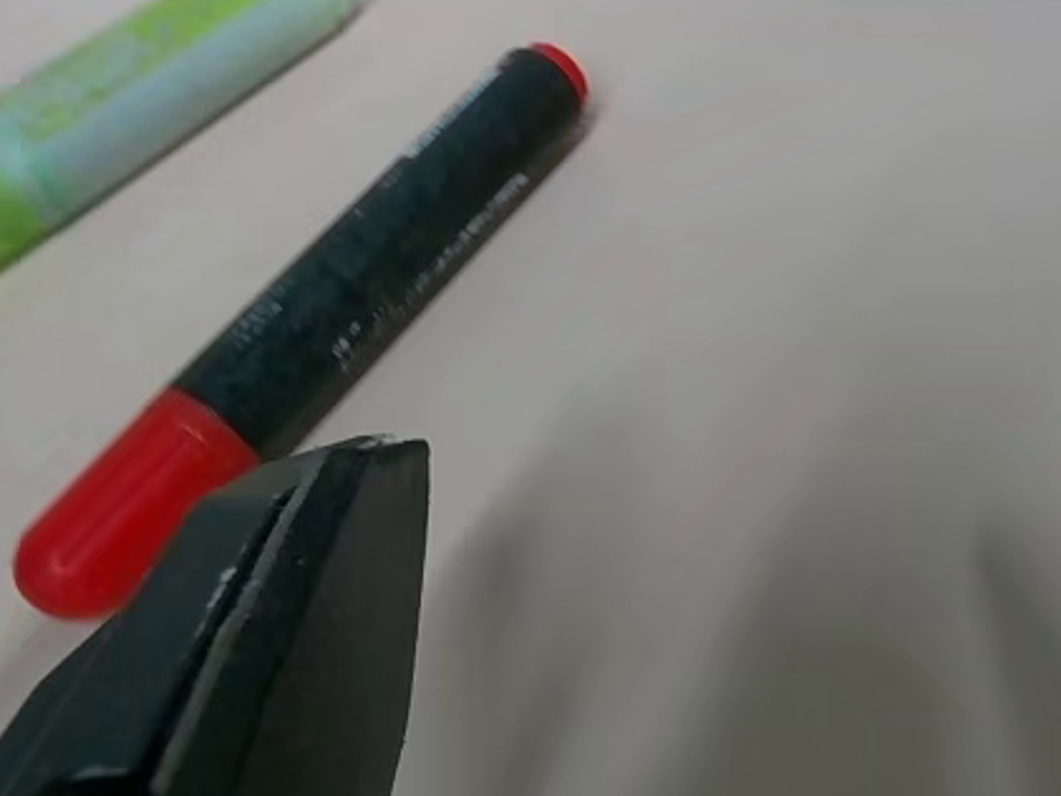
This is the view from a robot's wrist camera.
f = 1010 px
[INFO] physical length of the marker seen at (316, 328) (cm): 11.7
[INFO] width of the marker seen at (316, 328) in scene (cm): 1.9
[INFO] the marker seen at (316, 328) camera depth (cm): 14.3
